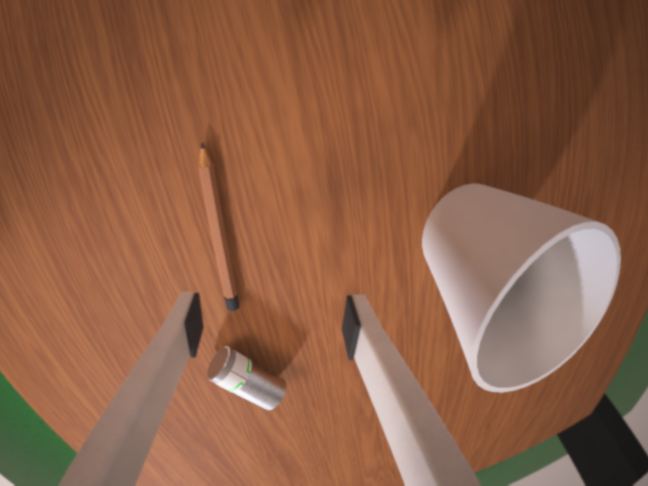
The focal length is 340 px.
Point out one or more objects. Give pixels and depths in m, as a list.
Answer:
- battery [246, 379]: 0.198 m
- cup [541, 303]: 0.166 m
- pencil [217, 229]: 0.167 m

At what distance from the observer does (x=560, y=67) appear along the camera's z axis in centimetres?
15.8

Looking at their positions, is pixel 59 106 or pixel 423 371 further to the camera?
pixel 423 371

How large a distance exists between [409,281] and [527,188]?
0.101 m

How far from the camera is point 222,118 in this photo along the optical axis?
5.90 inches

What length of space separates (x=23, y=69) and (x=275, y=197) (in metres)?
0.167

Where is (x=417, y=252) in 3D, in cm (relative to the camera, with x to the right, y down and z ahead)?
(5.7, 0.6, 20.0)

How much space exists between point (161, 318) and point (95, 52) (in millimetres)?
166

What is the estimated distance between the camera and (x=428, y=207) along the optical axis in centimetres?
18.7

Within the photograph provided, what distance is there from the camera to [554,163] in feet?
0.613

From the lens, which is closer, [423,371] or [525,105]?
[525,105]

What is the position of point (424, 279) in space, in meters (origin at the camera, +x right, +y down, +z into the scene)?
(0.065, 0.024, 0.210)

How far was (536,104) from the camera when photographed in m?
0.167

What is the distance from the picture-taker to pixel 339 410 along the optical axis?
26.1 centimetres

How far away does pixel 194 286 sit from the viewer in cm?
18.8

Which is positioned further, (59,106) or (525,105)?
(525,105)

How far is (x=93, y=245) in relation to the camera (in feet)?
0.547

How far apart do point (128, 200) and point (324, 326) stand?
143mm
